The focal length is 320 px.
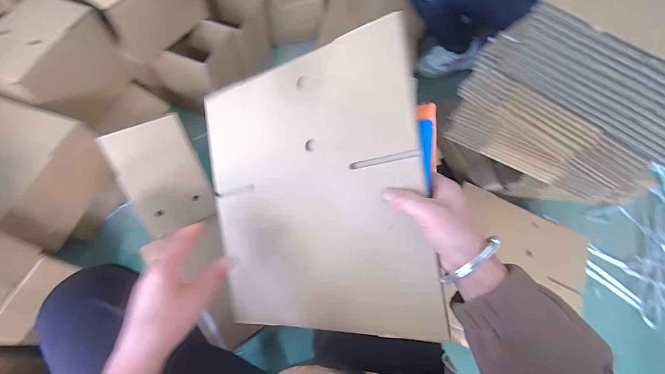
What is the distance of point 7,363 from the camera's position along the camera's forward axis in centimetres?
63.4

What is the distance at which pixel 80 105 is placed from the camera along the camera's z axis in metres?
0.820

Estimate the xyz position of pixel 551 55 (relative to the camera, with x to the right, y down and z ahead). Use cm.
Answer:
(34.8, -20.8, 50.1)

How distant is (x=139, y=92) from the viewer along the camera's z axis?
95.8cm

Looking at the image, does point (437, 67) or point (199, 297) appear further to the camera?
point (437, 67)

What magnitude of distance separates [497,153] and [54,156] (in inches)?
36.66

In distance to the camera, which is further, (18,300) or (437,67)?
(437,67)

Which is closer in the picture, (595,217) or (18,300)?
(18,300)

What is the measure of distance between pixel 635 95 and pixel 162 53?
1.045m

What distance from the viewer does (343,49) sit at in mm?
374

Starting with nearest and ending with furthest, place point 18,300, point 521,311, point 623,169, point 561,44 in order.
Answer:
1. point 521,311
2. point 561,44
3. point 623,169
4. point 18,300

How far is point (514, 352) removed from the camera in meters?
0.279

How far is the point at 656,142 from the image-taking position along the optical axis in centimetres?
48.0

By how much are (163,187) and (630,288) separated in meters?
1.331

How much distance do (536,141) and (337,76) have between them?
1.518ft

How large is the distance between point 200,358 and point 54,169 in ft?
1.720

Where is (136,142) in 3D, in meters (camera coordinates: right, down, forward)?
(-0.406, -0.092, 0.666)

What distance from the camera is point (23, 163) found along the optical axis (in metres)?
0.626

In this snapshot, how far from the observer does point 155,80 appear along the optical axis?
999 millimetres

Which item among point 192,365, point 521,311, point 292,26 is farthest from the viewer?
point 292,26

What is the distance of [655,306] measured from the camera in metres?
0.940

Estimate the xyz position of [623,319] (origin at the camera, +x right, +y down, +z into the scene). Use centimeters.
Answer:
(84.2, 38.4, 90.2)

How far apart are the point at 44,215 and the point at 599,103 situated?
1.040 metres
